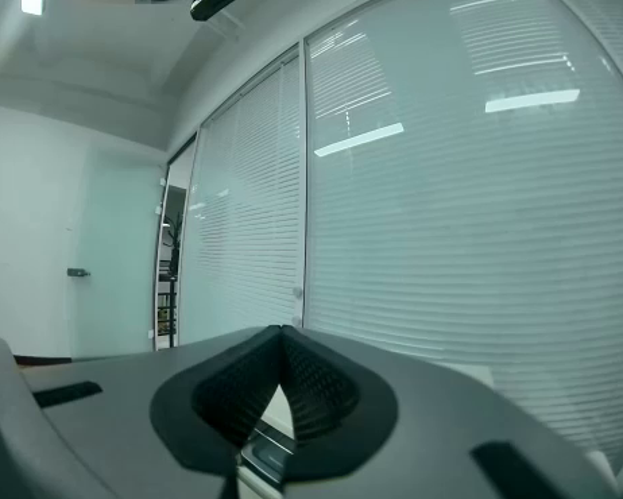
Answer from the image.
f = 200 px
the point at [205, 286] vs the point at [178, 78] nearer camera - the point at [205, 286]
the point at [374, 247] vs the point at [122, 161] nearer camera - the point at [374, 247]
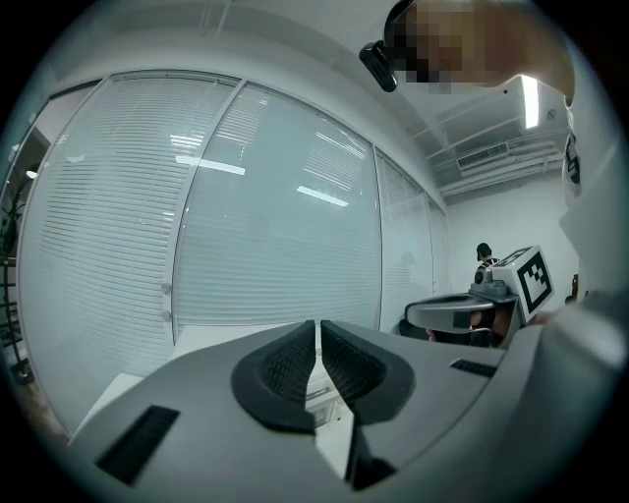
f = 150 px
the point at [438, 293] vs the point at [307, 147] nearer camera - the point at [307, 147]
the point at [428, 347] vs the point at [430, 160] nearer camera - the point at [428, 347]
